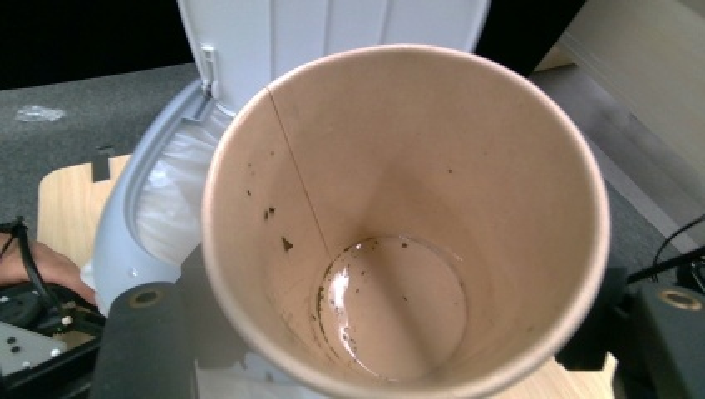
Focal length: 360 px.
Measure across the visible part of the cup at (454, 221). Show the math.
True size ≈ 7.4 cm
Opposite edges: (203, 221), (609, 221)
Size in the image = 609 - 203 = 406 px
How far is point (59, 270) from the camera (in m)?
0.305
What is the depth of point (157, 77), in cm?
151.6
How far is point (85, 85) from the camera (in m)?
1.454
